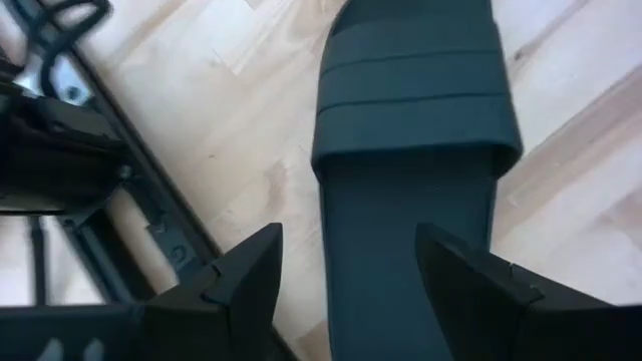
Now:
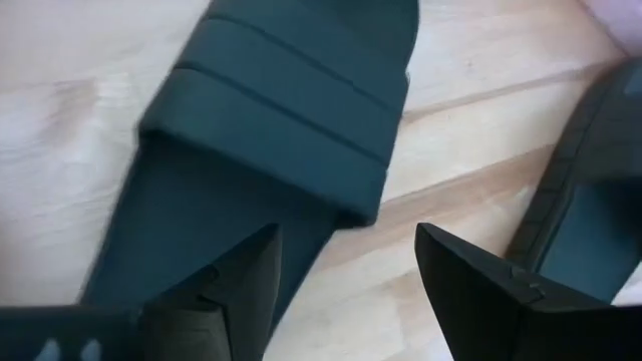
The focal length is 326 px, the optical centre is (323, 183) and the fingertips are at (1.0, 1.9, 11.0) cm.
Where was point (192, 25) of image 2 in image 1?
[316, 88]
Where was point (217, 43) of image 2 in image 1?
[335, 83]
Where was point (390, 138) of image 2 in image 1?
[501, 74]
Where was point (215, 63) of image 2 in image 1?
[339, 95]
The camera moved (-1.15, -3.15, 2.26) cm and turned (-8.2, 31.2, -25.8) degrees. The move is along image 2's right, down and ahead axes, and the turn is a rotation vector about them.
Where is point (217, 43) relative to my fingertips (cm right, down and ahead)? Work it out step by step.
In image 1: (335, 83)
Lens distortion: small
Corrected for the turn = (335, 83) rotated by (8.2, -31.2, 25.8) degrees = (209, -9)
Parallax in y = -9 - 43 = -52 px
Pixels from centre = -9 - 183 = -192 px
Depth = (focal length × move down - pixels from centre × move ahead) / parallax = (326 × (-3.15) - (-192) × 2.26) / (-52) = (-1026.9 - (-433.92)) / (-52) = -592.98 / (-52) = 11.4 cm
Right of the camera = (x - centre x) × depth / focal length = (217 - 323) × 11.4 / 326 = -3.7 cm
Down from the camera = (y - centre y) × depth / focal length = (43 - 183) × 11.4 / 326 = -4.9 cm
From the fingertips = (right, down, depth) - fingertips = (-3.7, -4.9, 11.4) - (1.0, 1.9, 11.0) = (-4.7, -6.8, 0.4) cm
Would the fingertips close on that exact spot? no
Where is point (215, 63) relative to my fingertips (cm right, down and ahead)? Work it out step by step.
In image 1: (339, 95)
Lens distortion: small
Corrected for the turn = (339, 95) rotated by (8.2, -31.2, 25.8) degrees = (207, 7)
Parallax in y = 7 - 63 = -56 px
Pixels from centre = 7 - 183 = -176 px
Depth = (focal length × move down - pixels from centre × move ahead) / parallax = (326 × (-3.15) - (-176) × 2.26) / (-56) = (-1026.9 - (-397.76)) / (-56) = -629.14 / (-56) = 11.2 cm
Right of the camera = (x - centre x) × depth / focal length = (215 - 323) × 11.2 / 326 = -3.7 cm
Down from the camera = (y - centre y) × depth / focal length = (63 - 183) × 11.2 / 326 = -4.1 cm
From the fingertips = (right, down, depth) - fingertips = (-3.7, -4.1, 11.2) - (1.0, 1.9, 11.0) = (-4.7, -6.0, 0.2) cm
Would the fingertips close on that exact spot? no
